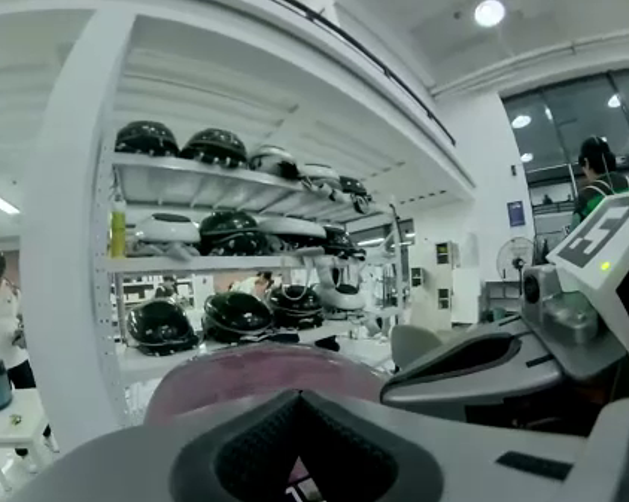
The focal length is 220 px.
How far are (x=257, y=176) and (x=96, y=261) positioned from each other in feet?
2.556

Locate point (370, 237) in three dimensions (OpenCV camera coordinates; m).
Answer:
(1.564, -0.389, 6.293)

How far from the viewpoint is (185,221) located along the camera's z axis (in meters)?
0.893

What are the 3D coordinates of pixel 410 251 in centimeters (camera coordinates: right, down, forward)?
(205.3, -2.6, 468.4)

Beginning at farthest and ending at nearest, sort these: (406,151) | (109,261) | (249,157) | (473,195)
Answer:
(473,195), (406,151), (249,157), (109,261)

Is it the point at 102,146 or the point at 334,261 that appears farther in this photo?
the point at 334,261

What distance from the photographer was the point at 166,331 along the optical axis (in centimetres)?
81.2

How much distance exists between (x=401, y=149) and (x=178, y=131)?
7.655ft

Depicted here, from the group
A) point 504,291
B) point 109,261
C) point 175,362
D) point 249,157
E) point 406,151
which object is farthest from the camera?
point 504,291

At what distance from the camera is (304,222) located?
1204 mm

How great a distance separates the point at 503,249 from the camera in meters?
3.502

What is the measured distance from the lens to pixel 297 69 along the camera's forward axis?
1244 mm

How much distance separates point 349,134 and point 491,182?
3.226 metres

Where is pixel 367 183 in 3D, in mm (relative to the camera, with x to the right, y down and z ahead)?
(937, -1195, 3950)

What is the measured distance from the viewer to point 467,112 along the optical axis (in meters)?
3.952

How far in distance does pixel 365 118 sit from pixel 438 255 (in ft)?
10.896

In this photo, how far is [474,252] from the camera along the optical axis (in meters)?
3.933

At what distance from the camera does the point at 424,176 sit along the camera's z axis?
3626 mm

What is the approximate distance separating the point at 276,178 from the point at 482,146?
4.726 m

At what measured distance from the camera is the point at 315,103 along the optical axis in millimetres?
1593

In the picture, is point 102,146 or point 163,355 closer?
point 102,146

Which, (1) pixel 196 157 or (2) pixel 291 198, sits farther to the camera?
(2) pixel 291 198

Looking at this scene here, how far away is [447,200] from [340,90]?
150.76 inches
